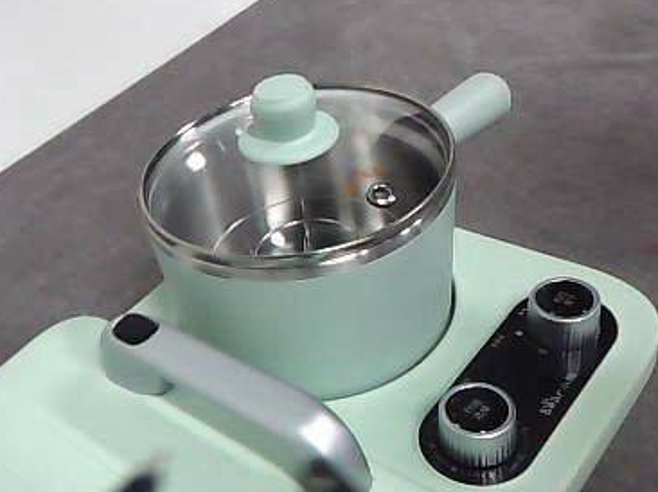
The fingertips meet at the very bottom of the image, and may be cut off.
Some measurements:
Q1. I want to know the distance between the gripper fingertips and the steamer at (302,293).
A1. About 0.242 m.

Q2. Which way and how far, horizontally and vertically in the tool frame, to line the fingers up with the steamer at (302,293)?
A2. Right: 0.029 m and down: 0.056 m.

